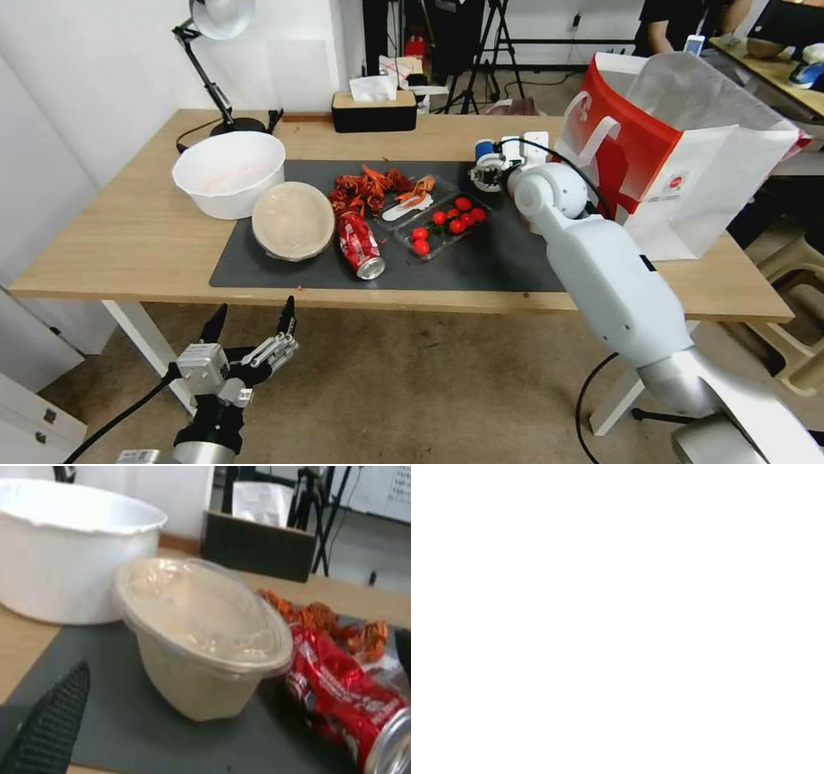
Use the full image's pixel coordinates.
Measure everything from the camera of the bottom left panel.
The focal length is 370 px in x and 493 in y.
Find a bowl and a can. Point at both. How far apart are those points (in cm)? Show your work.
Bowl: pixel (203, 635), depth ≈ 27.7 cm
Can: pixel (350, 702), depth ≈ 29.7 cm
Difference across the image ≈ 12.5 cm
Depth difference = 29.7 - 27.7 = 2.0 cm
Straight-line distance = √(difference across the image² + depth difference²) = √(12.5² + 2.0²) = 12.7 cm
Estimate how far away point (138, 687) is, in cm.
34.0
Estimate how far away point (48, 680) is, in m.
0.324
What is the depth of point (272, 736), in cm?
31.9
